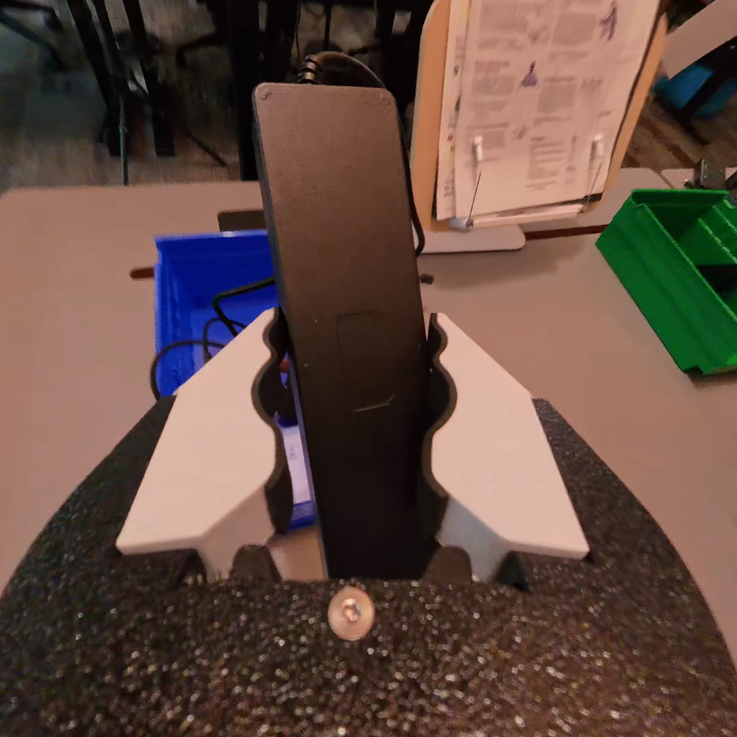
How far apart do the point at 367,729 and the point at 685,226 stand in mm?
929

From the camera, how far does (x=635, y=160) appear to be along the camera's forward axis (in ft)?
7.793

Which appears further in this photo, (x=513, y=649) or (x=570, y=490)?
(x=570, y=490)

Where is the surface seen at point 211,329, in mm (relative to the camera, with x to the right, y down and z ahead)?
(-193, -49, 452)

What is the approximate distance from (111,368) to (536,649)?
46.9cm

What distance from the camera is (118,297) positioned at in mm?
445

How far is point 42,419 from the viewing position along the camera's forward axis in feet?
1.204

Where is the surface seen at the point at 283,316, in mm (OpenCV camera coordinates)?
(-28, -17, 123)

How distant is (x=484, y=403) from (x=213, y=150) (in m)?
2.021

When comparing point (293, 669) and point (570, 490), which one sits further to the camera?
point (570, 490)

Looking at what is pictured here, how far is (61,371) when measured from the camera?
0.392 meters

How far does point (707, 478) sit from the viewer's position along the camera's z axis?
499 mm

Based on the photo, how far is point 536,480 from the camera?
75 mm

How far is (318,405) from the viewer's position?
0.118 m

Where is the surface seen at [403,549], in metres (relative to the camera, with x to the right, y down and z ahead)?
(0.011, 0.061, 0.132)

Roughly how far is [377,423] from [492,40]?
459mm

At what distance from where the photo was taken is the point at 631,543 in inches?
2.57

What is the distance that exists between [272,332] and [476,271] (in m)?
0.533

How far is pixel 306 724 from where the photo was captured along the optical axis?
1.67 inches

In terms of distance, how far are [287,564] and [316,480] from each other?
11.18 inches
